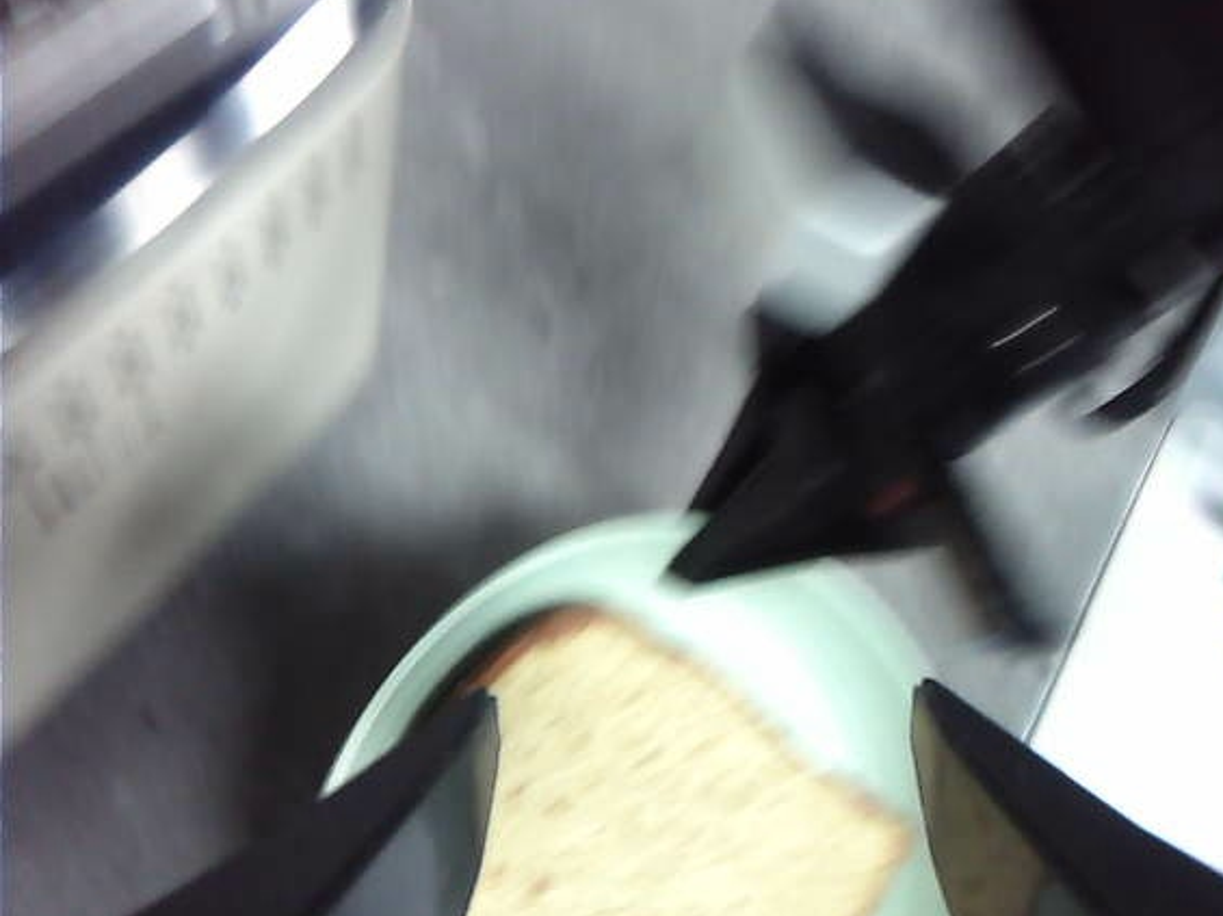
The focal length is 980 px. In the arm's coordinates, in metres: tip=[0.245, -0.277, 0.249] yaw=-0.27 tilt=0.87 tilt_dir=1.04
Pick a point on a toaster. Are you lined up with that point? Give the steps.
Toaster: pixel (176, 388)
Spot straight below the gripper: (562, 834)
Offset right in the image ≈ -0.094 m
Offset up in the image ≈ 0.086 m
Image right, in the arm's axes = (cos(yaw), sin(yaw)) = (cos(-0.27), sin(-0.27)) = (0.964, -0.267)
Image up, in the arm's axes = (-sin(yaw), cos(yaw)) = (0.267, 0.964)
Move = offset right × image right + offset up × image up = -0.094 × (0.964, -0.267) + 0.086 × (0.267, 0.964) = (-0.068, 0.108) m
Target = tip + move = (0.245, -0.277) + (-0.068, 0.108) = (0.177, -0.169) m
Distance to move = √((-0.068)² + 0.108²) = 0.128 m
Lined up (within 0.02 m)? 0.128 ≥ 0.02, so no
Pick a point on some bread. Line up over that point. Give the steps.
Bread: pixel (672, 823)
Spot straight below the gripper: (562, 834)
Offset right in the image ≈ 0.026 m
Offset up in the image ≈ 0.003 m
Image right, in the arm's axes = (cos(yaw), sin(yaw)) = (cos(-0.27), sin(-0.27)) = (0.964, -0.267)
Image up, in the arm's axes = (-sin(yaw), cos(yaw)) = (0.267, 0.964)
Move = offset right × image right + offset up × image up = 0.026 × (0.964, -0.267) + 0.003 × (0.267, 0.964) = (0.026, -0.004) m
Target = tip + move = (0.245, -0.277) + (0.026, -0.004) = (0.271, -0.281) m
Distance to move = √(0.026² + (-0.004)²) = 0.026 m
Lined up to begin with (within 0.02 m)? 0.026 ≥ 0.02, so no
